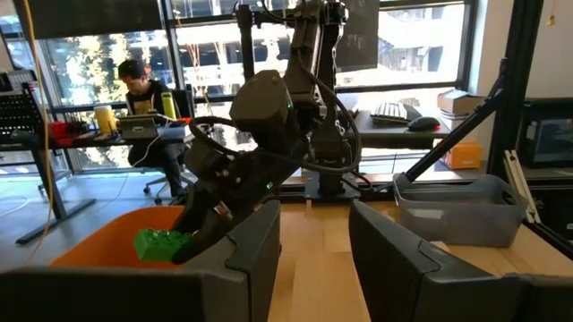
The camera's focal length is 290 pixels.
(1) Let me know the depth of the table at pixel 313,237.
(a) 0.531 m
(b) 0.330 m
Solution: a
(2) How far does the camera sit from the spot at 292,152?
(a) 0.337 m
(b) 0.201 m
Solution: a
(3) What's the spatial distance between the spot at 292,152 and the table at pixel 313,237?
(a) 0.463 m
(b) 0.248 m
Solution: b
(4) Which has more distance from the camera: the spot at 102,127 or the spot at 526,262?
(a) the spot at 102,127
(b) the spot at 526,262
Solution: a
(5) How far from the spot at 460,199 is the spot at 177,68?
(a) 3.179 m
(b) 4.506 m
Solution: a
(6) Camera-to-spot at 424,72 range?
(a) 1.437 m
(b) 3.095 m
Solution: b
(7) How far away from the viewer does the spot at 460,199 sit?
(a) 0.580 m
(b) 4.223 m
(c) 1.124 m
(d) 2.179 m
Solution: a
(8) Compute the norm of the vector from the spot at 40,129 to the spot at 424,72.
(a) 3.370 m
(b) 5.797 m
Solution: a
